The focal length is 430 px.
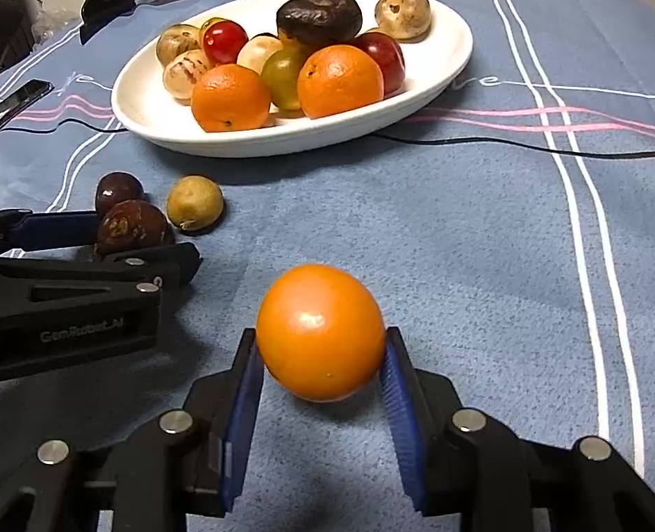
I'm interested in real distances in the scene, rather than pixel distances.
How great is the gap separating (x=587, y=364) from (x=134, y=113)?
0.289 metres

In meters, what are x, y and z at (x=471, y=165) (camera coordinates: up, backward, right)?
(0.049, -0.200, 0.072)

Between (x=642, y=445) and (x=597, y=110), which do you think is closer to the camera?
(x=642, y=445)

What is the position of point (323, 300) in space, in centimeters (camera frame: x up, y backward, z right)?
(-0.8, -10.3, -0.1)

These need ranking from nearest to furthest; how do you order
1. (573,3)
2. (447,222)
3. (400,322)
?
(400,322)
(447,222)
(573,3)

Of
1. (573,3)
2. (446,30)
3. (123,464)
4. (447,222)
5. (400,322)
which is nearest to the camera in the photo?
(123,464)

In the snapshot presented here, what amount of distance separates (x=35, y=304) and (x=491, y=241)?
16.7 cm

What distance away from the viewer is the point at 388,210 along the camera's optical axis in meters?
0.190

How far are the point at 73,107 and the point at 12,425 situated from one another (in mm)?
277

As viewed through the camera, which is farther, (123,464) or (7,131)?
(7,131)

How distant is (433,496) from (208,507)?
0.128 ft

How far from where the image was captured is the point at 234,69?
0.677 feet

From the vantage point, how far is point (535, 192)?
0.182m

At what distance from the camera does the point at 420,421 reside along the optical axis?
0.080m

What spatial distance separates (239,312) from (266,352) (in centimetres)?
6.8

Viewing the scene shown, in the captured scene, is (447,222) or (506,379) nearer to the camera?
(506,379)

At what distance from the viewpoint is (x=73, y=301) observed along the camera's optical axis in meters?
0.102

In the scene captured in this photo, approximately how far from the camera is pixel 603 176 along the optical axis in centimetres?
17.8

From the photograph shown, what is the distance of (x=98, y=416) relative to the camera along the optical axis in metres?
0.147

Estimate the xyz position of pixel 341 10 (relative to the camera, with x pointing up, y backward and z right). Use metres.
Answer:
(0.131, -0.191, 0.007)

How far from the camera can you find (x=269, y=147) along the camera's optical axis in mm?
200

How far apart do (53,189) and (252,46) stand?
0.555 ft

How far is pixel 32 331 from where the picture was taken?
0.091 m
